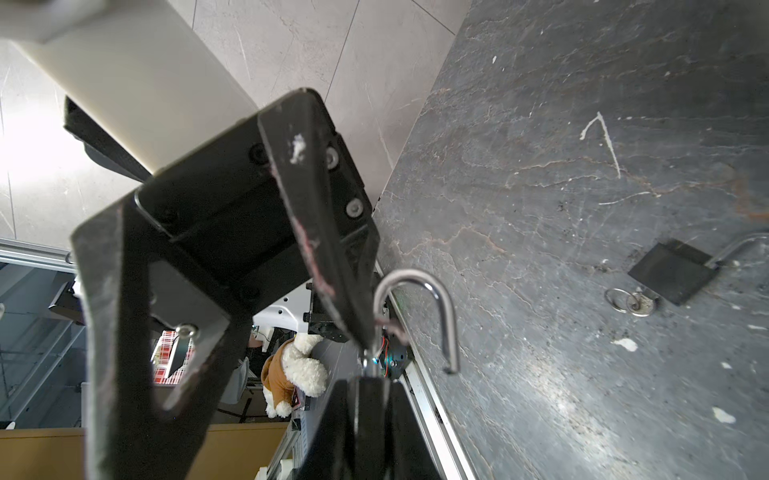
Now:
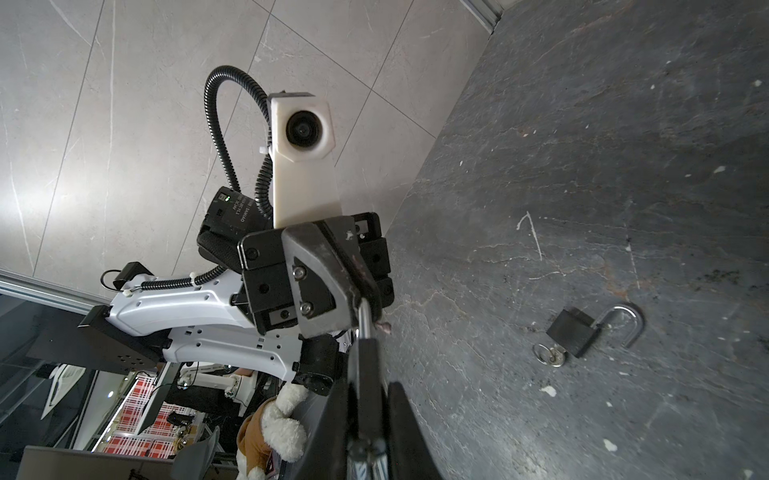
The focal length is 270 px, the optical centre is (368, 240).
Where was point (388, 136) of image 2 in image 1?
[394, 36]
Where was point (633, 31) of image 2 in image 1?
out of view
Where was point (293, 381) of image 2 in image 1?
[308, 331]
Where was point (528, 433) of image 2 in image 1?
[592, 391]
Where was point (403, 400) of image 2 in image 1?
on the gripper
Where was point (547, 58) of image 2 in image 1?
out of view
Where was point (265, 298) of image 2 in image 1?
moved
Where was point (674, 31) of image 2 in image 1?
out of view
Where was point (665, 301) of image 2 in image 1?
out of view
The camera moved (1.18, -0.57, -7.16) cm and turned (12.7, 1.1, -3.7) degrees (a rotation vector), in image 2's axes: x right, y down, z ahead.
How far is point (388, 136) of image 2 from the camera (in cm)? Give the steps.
Match in image 1: (394, 36)
Lens distortion: small, but non-square pixels can throw off triangulation
Depth by eye ≈ 70.0 cm
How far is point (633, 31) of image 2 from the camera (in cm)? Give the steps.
Match in image 1: out of view, so can't triangulate
Depth by eye ≈ 31.4 cm
